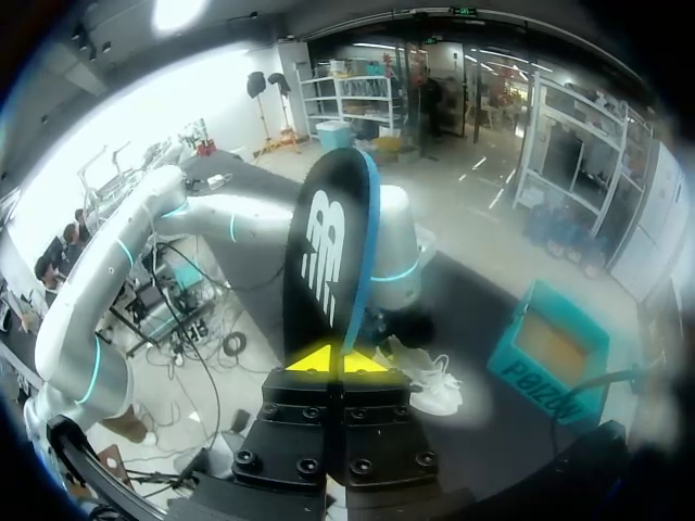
Q: Does the camera see point (x=447, y=204) from a shorter distance than point (x=308, y=137)?
A: Yes.
Q: Could you estimate how much farther point (x=426, y=138) is from the camera than point (x=453, y=321)? Round it. Tell me briefly.
A: It's 3.0 m farther away.
Q: Point (x=419, y=107) is further than point (x=300, y=185) by how much? Round it. Tell me briefly.
A: Point (x=419, y=107) is farther by 1.5 m.
